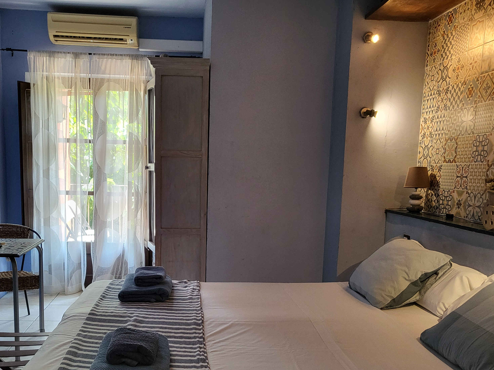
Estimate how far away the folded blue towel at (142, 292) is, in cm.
303.1
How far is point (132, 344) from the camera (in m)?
1.825
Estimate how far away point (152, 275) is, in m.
2.860
